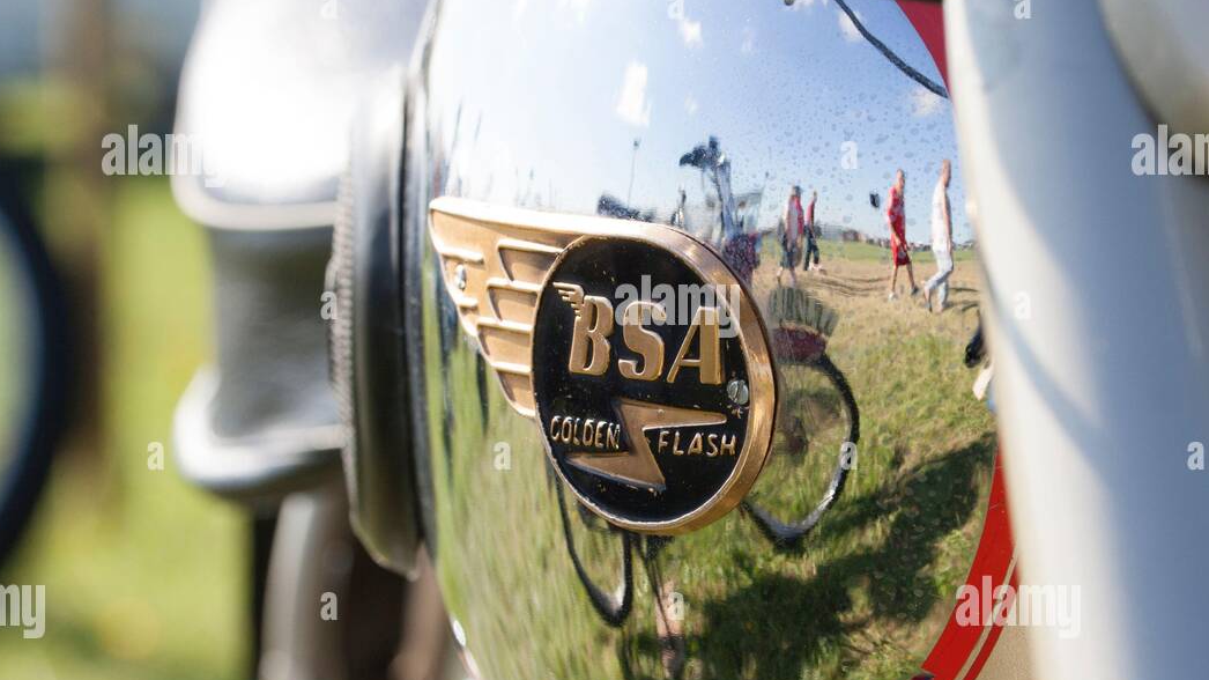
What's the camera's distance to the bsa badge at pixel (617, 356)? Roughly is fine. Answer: about 0.60 m
